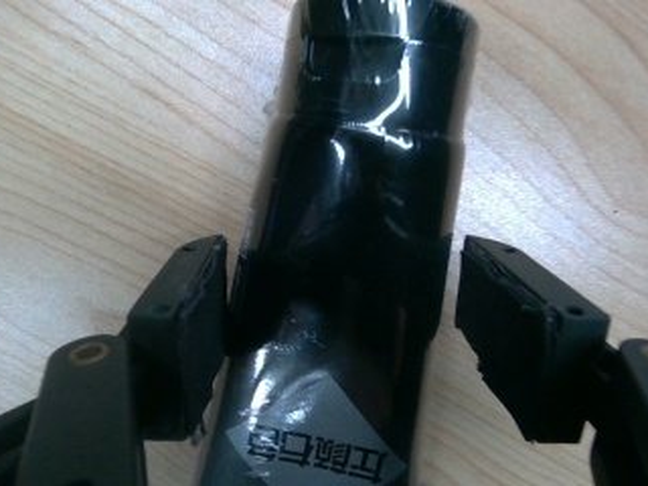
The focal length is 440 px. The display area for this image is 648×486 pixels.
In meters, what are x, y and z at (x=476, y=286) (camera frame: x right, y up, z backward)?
(0.030, -0.009, -0.089)

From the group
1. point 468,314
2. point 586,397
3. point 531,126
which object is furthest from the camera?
point 531,126

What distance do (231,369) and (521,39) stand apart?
106 mm

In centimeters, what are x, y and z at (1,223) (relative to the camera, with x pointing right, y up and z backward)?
(-8.2, 0.5, -10.7)

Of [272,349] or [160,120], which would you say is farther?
[160,120]

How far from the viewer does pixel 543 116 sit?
0.376 feet

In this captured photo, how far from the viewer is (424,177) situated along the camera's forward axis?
2.79 inches

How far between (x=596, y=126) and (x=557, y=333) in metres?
0.07

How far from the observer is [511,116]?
114mm

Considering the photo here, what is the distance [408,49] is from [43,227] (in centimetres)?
9.6

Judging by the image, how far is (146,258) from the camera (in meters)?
0.11

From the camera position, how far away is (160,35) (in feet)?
0.35

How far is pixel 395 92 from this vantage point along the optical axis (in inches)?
2.93

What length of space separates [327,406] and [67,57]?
0.338 feet

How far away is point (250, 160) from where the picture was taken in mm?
110

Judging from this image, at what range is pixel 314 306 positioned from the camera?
0.08 meters

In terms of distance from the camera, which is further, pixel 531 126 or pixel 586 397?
pixel 531 126
